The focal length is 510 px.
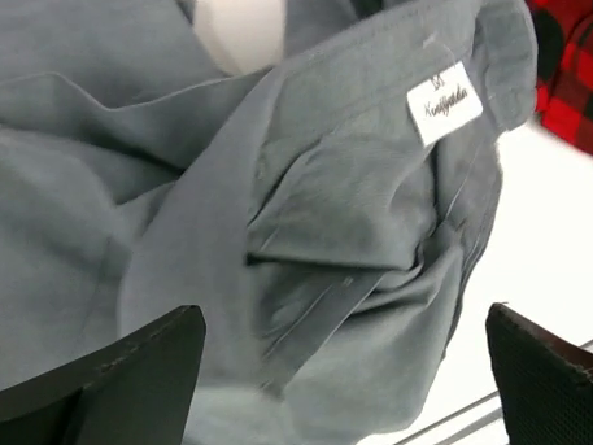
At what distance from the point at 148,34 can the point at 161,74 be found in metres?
0.022

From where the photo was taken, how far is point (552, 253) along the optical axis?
0.369 meters

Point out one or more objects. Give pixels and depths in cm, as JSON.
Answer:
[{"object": "small white neck label", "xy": [444, 101], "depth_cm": 20.5}]

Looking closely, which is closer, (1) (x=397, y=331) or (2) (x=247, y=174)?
(2) (x=247, y=174)

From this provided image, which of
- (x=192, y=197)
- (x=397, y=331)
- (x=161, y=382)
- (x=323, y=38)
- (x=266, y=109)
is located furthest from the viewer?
(x=323, y=38)

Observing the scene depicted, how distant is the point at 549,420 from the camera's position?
0.096 metres

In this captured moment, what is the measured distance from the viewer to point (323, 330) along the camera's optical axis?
0.216 m

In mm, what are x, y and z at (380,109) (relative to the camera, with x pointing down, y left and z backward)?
(-43, -33, -195)

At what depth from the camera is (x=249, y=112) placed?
18.3 centimetres

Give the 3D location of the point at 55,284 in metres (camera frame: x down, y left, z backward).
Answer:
(0.034, 0.128, -0.278)

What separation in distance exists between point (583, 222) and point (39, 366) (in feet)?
1.255

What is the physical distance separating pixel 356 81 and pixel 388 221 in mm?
56

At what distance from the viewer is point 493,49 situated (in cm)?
23.7

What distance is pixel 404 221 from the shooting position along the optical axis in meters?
0.221

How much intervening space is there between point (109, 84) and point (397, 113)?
167mm

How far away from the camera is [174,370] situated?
127mm

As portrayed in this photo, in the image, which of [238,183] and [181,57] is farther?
[181,57]

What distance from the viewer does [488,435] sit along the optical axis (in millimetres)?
355
